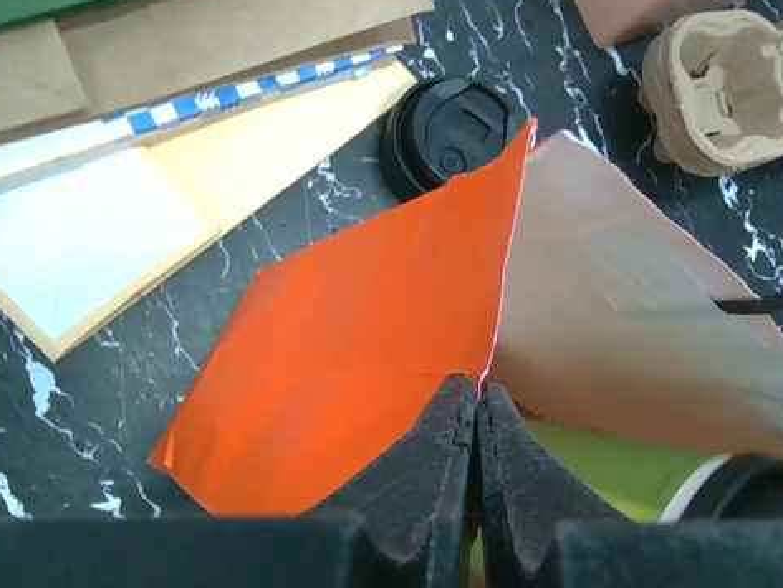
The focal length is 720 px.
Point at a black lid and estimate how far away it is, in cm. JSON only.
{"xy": [452, 128], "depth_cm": 43.1}
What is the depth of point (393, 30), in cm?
42.9
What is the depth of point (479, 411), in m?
0.13
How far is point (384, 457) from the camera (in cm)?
9.7
